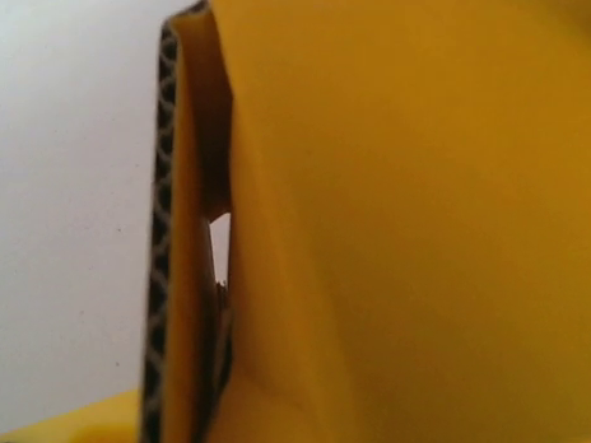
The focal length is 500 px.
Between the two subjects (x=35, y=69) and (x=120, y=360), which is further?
(x=35, y=69)

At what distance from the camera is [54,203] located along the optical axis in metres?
0.14

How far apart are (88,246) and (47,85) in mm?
60

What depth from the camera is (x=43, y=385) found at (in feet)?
0.38

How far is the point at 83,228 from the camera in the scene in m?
0.14

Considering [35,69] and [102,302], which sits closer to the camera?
[102,302]

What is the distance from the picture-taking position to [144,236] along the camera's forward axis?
0.14m

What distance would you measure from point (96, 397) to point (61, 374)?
10mm

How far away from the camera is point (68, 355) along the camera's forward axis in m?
0.12

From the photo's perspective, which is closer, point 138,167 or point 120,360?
point 120,360

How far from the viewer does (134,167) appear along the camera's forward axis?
0.14m

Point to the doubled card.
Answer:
[437,196]

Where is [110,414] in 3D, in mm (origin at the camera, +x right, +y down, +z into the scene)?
(-27, 28, 72)

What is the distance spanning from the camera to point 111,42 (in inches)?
6.55

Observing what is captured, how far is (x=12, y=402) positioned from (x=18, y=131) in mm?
79

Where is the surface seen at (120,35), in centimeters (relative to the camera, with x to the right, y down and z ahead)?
(-6.1, -6.5, 16.8)

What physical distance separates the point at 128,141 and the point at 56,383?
71mm

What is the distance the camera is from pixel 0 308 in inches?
4.83
